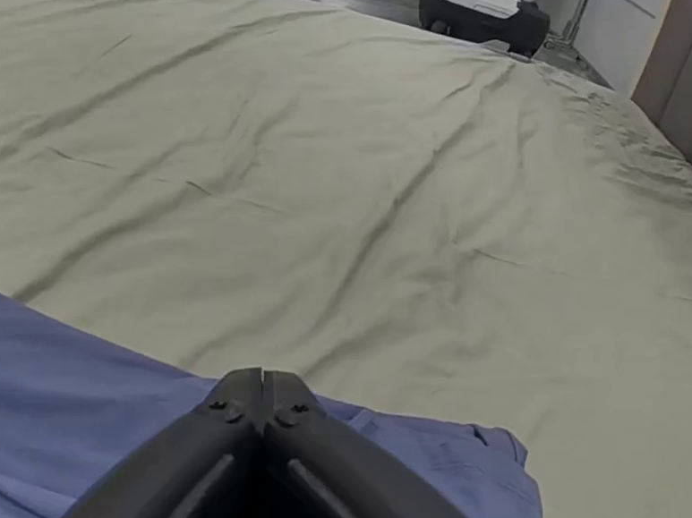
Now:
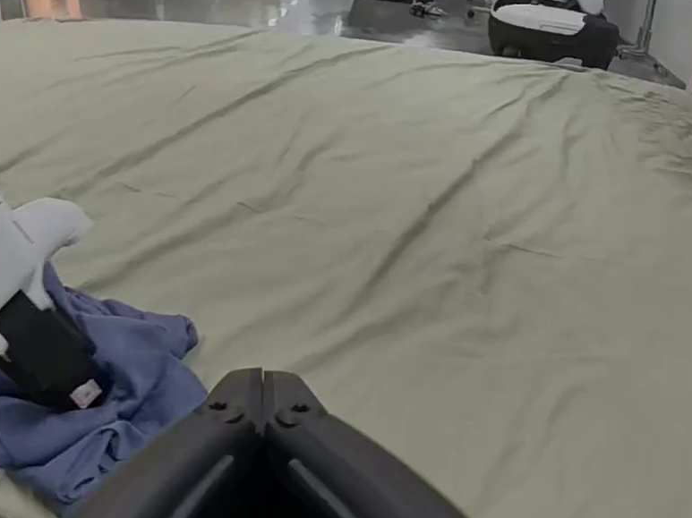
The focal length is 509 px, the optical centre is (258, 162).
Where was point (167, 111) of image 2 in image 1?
[102, 61]
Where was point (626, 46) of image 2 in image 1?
[553, 37]
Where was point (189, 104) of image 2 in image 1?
[126, 54]
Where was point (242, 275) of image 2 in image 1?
[199, 273]
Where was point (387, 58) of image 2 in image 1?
[333, 23]
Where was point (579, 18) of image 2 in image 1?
[513, 3]
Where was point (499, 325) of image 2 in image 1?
[472, 341]
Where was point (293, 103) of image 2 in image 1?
[240, 64]
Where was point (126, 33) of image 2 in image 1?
out of view
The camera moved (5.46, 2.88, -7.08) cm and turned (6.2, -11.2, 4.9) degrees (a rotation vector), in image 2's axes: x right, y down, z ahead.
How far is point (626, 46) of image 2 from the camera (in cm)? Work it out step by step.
Same point in image 1: (553, 37)
Lens distortion: too large to triangulate
Depth: about 294.3 cm
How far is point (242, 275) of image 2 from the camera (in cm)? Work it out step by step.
Same point in image 1: (199, 273)
Lens distortion: small
Corrected for the turn = (199, 273) rotated by (-6.2, 11.2, -4.9) degrees = (311, 333)
Parallax in x = 311 - 242 = 69 px
Pixels from centre = 311 - 258 = 53 px
Depth = (focal length * move right - pixels from centre * move ahead) / parallax = (509 * 5.46 - 53 * (-7.08)) / 69 = (2779.14 - (-375.24)) / 69 = 3154.38 / 69 = 45.7 cm
